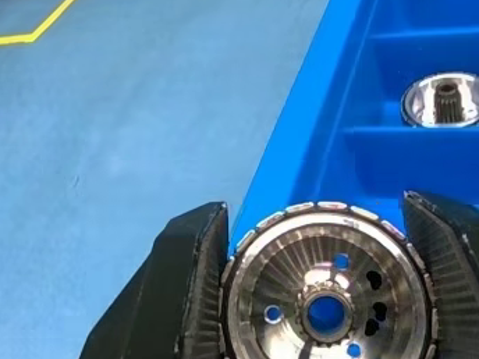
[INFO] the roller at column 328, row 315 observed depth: 10 centimetres
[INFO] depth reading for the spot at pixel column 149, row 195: 26 centimetres
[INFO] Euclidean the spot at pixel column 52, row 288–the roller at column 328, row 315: 18 centimetres
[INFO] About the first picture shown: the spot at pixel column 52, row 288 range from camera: 24 centimetres
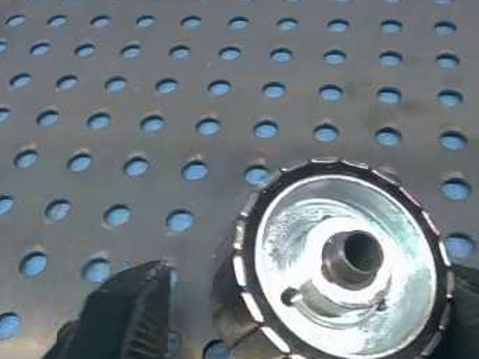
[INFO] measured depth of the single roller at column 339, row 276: 9 centimetres
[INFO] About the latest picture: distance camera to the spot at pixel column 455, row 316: 9 centimetres
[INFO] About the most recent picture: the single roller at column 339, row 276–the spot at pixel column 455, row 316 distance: 2 centimetres
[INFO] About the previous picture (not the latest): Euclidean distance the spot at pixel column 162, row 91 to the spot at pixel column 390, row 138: 19 centimetres
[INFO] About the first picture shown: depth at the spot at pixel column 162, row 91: 33 centimetres
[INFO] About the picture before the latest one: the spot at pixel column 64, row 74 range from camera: 40 centimetres
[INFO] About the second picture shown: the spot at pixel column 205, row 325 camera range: 11 centimetres
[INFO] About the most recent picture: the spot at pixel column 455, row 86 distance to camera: 15 centimetres
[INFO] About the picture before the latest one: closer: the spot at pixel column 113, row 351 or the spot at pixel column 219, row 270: the spot at pixel column 113, row 351
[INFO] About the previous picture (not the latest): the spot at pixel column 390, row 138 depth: 17 centimetres
